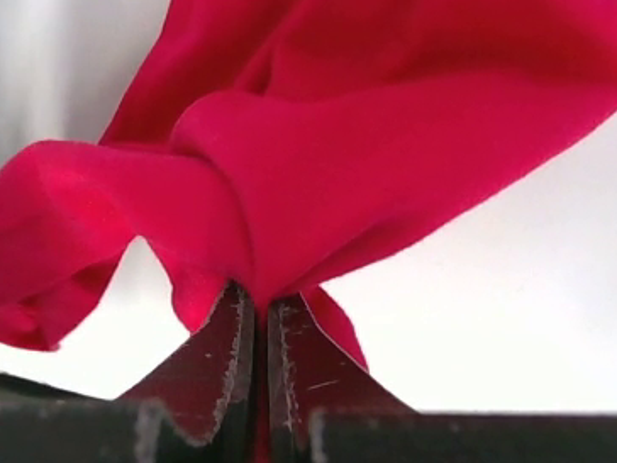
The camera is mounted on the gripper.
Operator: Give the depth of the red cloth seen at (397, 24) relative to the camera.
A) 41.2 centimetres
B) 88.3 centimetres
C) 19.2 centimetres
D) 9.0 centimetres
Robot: C) 19.2 centimetres
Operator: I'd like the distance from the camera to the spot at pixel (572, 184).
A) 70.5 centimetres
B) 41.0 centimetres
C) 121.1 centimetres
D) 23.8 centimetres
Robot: D) 23.8 centimetres
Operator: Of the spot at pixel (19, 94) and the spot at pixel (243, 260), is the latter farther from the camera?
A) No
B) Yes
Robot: A) No
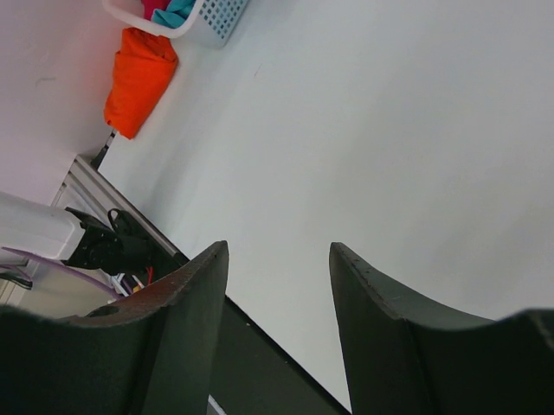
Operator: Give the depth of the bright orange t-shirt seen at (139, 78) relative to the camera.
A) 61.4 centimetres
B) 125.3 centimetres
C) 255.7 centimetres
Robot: A) 61.4 centimetres
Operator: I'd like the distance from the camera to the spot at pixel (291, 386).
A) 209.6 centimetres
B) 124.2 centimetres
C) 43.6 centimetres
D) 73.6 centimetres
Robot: C) 43.6 centimetres
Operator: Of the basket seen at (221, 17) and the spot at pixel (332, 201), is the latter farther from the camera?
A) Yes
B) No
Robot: B) No
